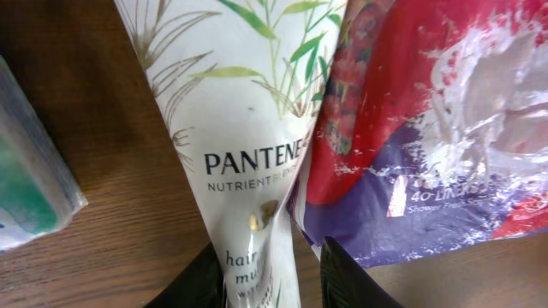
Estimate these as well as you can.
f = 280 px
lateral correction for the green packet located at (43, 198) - Left
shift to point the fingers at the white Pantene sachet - Left 0.3in; up 2.5in
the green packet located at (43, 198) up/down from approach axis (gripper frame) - Up 0.7in
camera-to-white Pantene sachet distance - 2.6in
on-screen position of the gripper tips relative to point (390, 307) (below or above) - Above
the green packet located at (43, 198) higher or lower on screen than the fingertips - Higher
